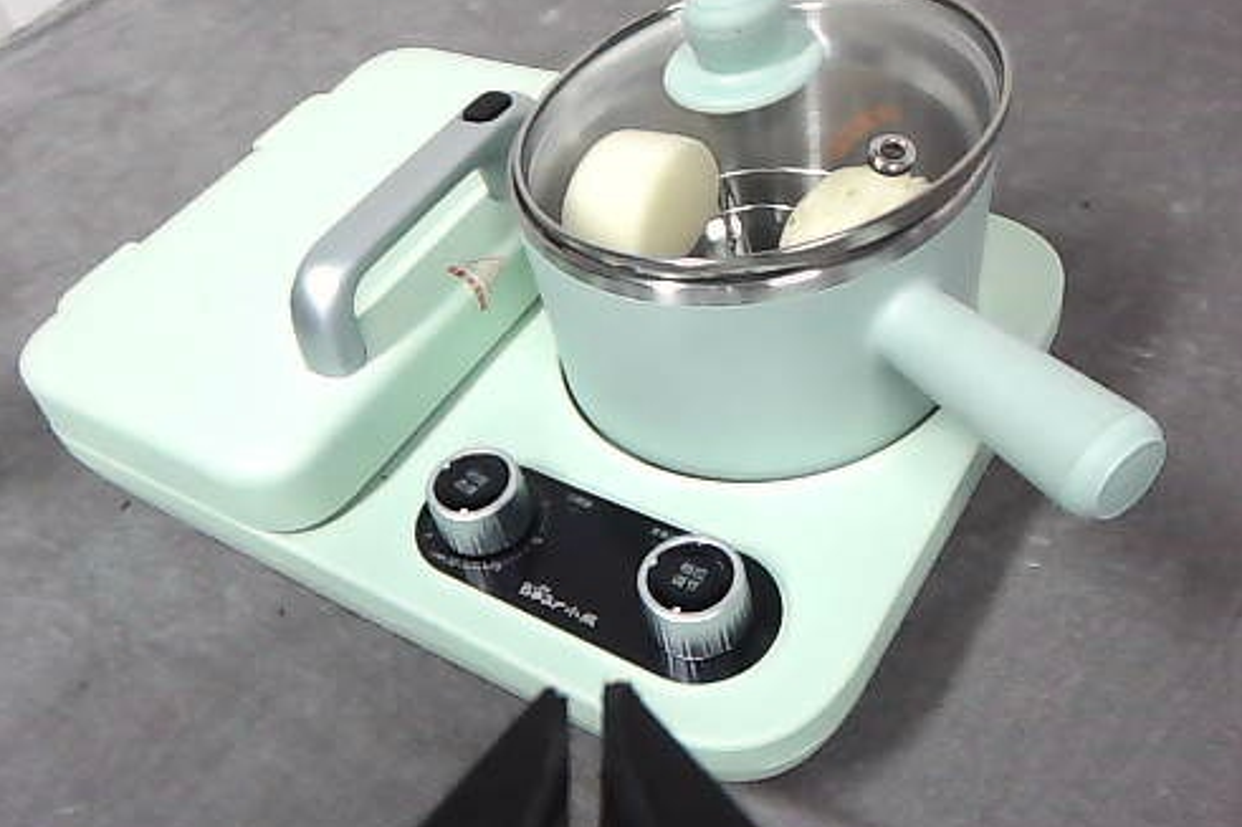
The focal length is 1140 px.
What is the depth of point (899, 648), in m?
0.39
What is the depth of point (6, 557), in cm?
50.3
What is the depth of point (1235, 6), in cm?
59.9
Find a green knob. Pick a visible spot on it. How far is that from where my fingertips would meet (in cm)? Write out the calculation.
Where the fingertips would meet: at (588, 725), depth ≈ 12.3 cm
Green knob: at (732, 34), depth ≈ 32.7 cm
Ahead = object depth - fingertip depth = 32.7 - 12.3 = 20.4 cm
Right of the fingertips ≈ 4.3 cm
Down from the fingertips ≈ -14.9 cm
Total distance = √(ahead² + right² + down²) = √(20.4² + 4.3² + (-14.9)²) = 25.6 cm
